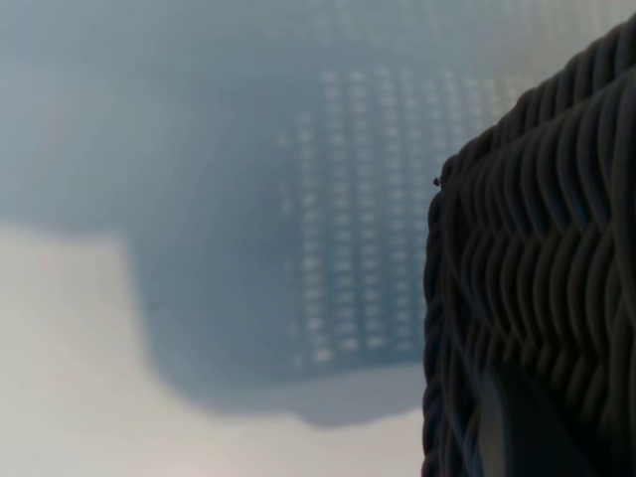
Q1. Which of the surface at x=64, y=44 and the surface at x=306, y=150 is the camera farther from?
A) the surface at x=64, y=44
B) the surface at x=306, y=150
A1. B

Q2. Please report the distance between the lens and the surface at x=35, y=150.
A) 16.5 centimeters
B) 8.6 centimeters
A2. A

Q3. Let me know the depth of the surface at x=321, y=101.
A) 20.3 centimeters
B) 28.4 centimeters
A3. A

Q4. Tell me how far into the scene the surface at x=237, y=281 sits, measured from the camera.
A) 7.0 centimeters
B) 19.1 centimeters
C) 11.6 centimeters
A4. B

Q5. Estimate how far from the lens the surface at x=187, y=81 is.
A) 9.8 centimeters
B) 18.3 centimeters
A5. B

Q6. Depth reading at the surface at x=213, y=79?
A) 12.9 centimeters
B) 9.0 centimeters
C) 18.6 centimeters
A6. C

